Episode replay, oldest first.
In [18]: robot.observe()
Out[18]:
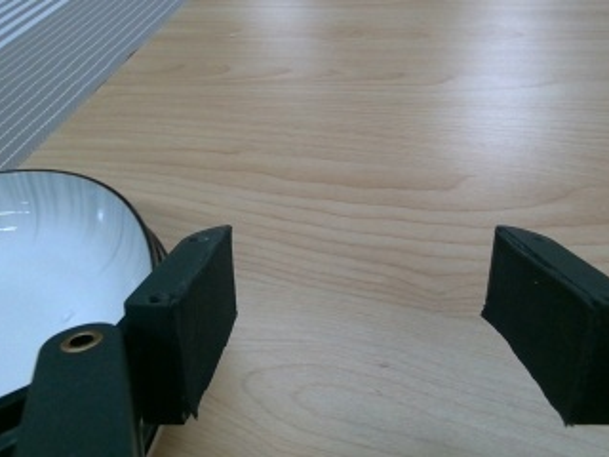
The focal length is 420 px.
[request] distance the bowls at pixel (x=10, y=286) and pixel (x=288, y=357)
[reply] 12.4 cm
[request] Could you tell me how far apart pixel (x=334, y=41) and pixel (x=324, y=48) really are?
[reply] 1.3 cm
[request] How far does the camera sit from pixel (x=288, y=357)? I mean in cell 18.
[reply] 16.6 cm
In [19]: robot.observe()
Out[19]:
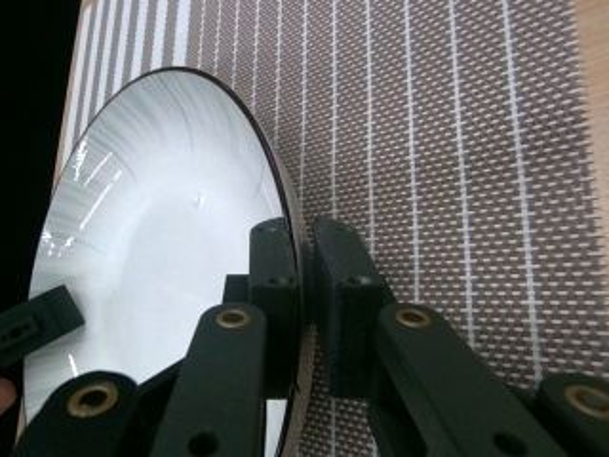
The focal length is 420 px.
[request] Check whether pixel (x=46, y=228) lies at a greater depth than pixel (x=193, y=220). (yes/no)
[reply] yes
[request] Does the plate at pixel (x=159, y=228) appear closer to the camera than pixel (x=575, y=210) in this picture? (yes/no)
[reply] no
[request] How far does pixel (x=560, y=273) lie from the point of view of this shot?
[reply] 9.1 cm
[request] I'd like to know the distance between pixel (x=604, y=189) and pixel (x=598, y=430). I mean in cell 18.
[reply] 11.8 cm
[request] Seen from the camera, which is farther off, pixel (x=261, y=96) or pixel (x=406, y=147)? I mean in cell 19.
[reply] pixel (x=261, y=96)
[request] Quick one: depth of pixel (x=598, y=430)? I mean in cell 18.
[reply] 13.1 cm
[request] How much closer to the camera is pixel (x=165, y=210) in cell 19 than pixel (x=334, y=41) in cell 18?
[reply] 15.0 cm
